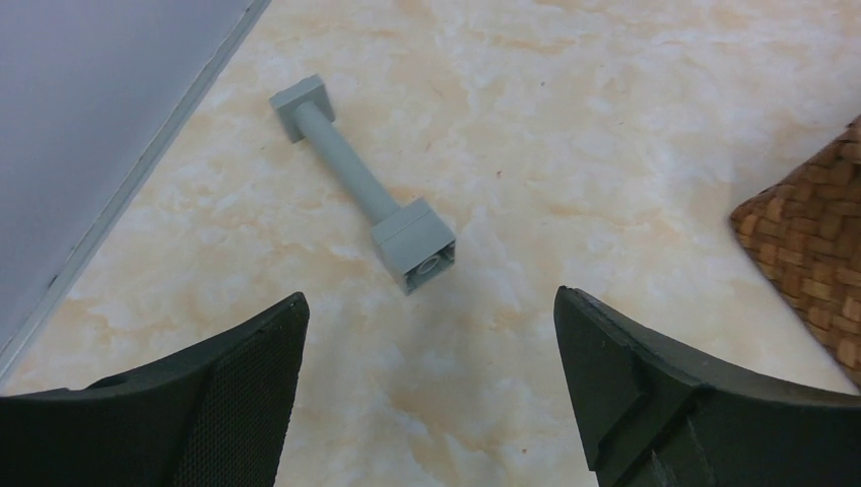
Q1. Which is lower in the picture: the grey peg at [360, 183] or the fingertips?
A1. The fingertips.

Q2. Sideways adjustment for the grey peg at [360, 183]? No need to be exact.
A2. Left by 4 cm.

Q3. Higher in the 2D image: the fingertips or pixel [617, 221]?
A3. Pixel [617, 221].

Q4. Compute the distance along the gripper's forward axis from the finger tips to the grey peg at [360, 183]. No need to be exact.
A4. 9 cm.

